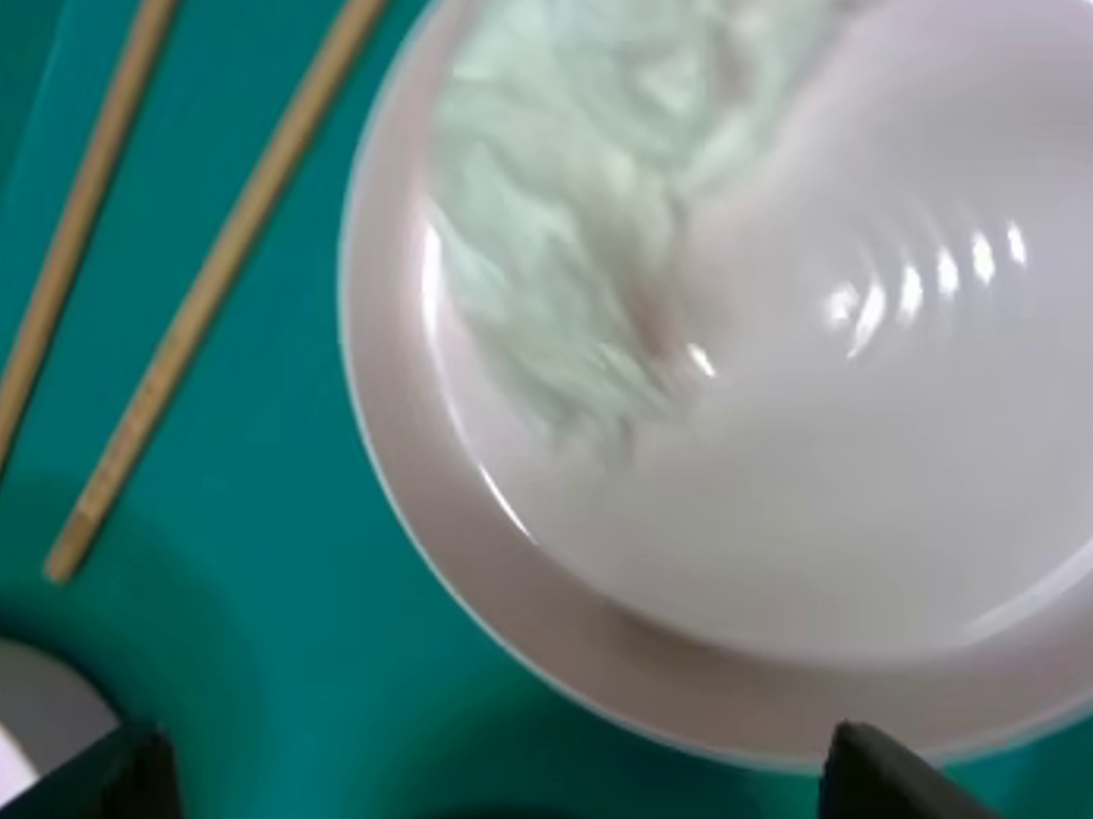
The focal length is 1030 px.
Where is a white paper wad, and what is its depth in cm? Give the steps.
Position in the image: (615, 155)
Edges: (479, 23), (755, 162)
Apparent size = √((755 - 479)² + (162 - 23)²) = 309 px
Physical size ≈ 6.3 cm
Distance from the camera = focal length × physical size / apparent size = 1030 × 6.3 / 309 = 21.0 cm
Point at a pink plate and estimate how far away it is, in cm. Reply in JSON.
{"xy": [1009, 439], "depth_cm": 19.9}
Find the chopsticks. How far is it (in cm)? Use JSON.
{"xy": [253, 222], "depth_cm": 24.2}
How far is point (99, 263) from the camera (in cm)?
25.7
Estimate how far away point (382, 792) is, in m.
0.248
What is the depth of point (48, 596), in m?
0.269
